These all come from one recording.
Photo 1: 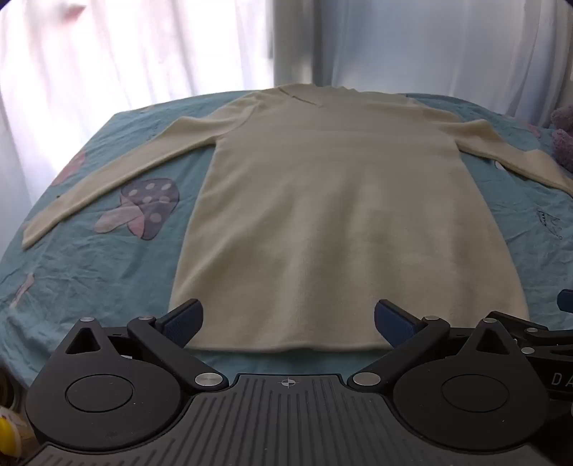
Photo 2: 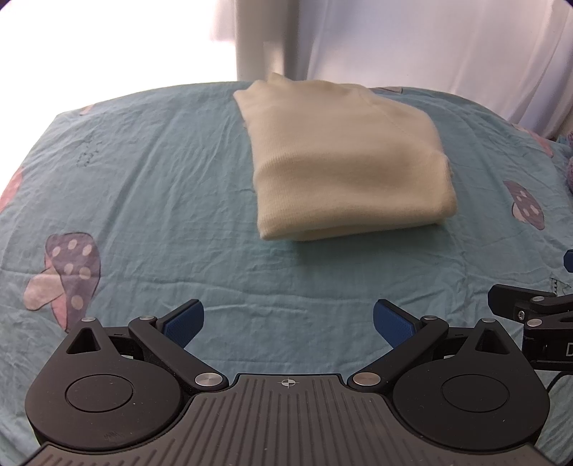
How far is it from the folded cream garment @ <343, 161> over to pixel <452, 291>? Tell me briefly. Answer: They're about 159 millimeters apart.
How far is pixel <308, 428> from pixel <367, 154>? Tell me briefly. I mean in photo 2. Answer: The distance is about 237 millimeters.
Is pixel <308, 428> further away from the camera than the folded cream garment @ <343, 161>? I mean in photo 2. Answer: no
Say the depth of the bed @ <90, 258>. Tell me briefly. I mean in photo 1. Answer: It's roughly 286 millimeters from the lens.
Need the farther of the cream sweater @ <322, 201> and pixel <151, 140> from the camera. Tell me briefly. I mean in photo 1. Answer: It would be pixel <151, 140>.
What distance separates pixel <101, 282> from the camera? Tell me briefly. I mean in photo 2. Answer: It's 223 millimeters away.
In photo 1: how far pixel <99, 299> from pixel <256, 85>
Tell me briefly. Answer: Just about 596 millimeters.
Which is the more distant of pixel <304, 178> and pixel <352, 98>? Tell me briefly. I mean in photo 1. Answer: Pixel <352, 98>.
